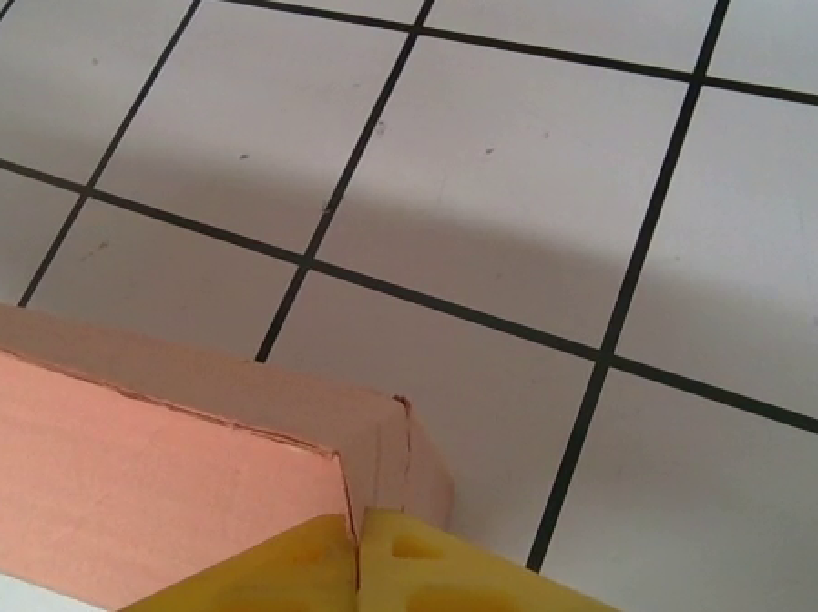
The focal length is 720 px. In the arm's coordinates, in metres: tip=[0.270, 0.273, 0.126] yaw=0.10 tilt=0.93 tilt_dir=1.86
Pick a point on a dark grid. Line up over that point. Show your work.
Dark grid: at (698, 79)
Going straight down, the gripper lands at: (463, 596)
Offset right in the picture ≈ 0.090 m
Offset up in the picture ≈ 0.152 m
Picture right, in the arm's axes = (cos(yaw), sin(yaw)) = (cos(0.10), sin(0.10)) = (0.995, 0.100)
Picture up, in the arm's axes = (-sin(yaw), cos(yaw)) = (-0.100, 0.995)
Move = offset right · picture right + offset up · picture up = 0.090 · (0.995, 0.100) + 0.152 · (-0.100, 0.995) = (0.074, 0.160) m
Target = tip + move = (0.270, 0.273) + (0.074, 0.160) = (0.344, 0.433) m
Length of the move = √(0.074² + 0.160²) = 0.176 m
Already lined up (within 0.02 m)? 0.176 ≥ 0.02, so no
